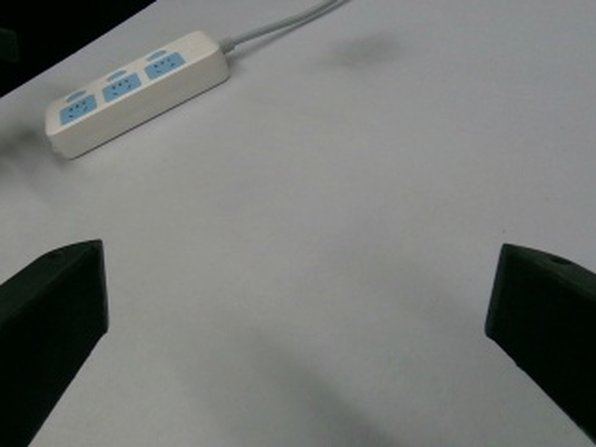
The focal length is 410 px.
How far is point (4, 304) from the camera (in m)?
0.07
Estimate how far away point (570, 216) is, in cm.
17.5
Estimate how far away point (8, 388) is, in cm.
6.4
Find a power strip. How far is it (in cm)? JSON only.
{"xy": [172, 75], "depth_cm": 33.1}
